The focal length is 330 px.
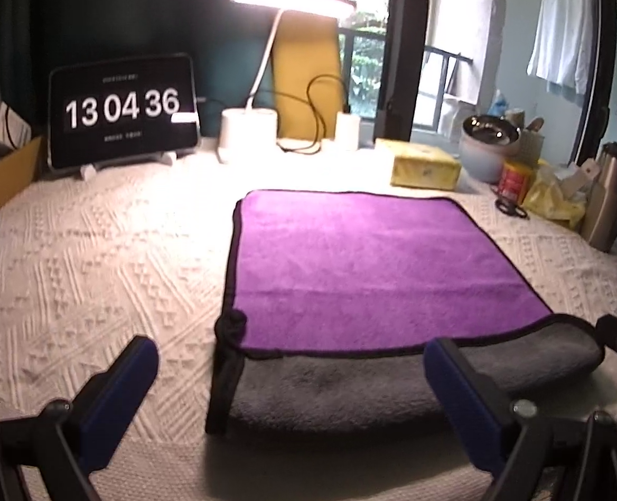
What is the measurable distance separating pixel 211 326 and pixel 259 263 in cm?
7.7

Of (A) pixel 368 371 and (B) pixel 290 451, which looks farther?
(A) pixel 368 371

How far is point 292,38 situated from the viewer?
1.466ft

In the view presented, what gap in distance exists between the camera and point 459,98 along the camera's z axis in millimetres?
2120

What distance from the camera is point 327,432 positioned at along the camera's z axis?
5.35 inches

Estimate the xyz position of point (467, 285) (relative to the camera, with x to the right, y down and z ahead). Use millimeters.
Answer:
(146, 32, 270)

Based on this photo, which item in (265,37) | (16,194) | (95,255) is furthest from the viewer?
(265,37)

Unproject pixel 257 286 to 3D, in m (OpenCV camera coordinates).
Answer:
(-0.039, 0.028, 0.245)

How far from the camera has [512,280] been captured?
282 millimetres

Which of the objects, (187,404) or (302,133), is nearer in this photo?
(187,404)

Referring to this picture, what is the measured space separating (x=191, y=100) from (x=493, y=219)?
1.659 ft

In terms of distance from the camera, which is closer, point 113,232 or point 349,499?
point 349,499

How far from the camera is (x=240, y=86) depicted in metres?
0.488

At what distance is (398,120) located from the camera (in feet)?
1.717

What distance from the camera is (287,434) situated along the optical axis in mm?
133

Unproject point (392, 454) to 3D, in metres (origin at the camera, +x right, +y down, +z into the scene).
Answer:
(0.047, 0.109, 0.144)

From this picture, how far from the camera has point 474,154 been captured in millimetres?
519

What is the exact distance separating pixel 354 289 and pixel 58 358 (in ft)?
0.743

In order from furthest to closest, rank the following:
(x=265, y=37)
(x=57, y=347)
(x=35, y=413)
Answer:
(x=265, y=37), (x=57, y=347), (x=35, y=413)

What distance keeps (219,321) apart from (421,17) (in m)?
0.723

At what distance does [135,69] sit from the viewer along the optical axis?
0.411 metres

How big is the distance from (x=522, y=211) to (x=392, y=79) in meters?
0.404

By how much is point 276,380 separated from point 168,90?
1.591ft
